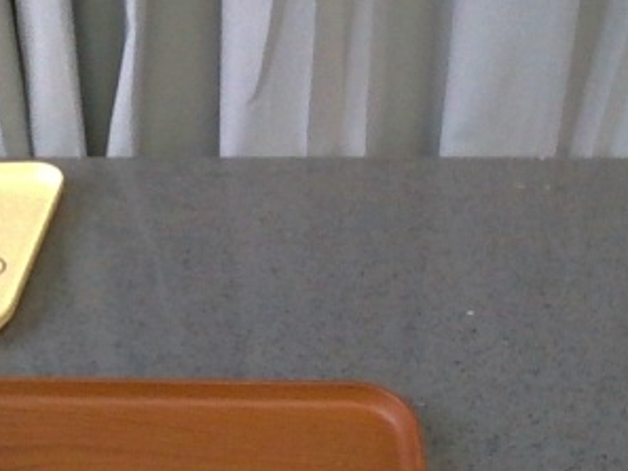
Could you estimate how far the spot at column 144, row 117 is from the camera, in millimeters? 699 millimeters or so.
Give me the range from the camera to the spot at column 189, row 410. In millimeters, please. Roughly 447 millimeters.
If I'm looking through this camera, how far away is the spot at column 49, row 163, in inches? It's roughly 27.3 inches from the lens.
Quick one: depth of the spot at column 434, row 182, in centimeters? Maybe 67.8 centimeters.
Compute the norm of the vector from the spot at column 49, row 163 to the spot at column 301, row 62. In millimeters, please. About 226 millimeters.
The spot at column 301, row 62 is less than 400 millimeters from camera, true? nope
